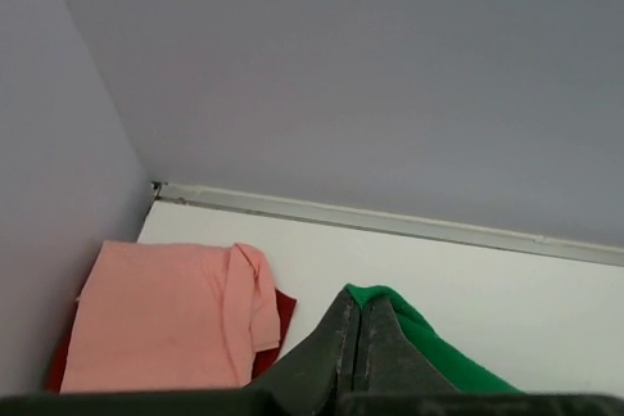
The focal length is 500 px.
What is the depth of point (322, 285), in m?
0.702
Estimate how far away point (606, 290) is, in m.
0.748
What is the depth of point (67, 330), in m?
0.615
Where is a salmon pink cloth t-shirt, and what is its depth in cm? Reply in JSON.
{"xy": [172, 316], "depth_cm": 60.2}
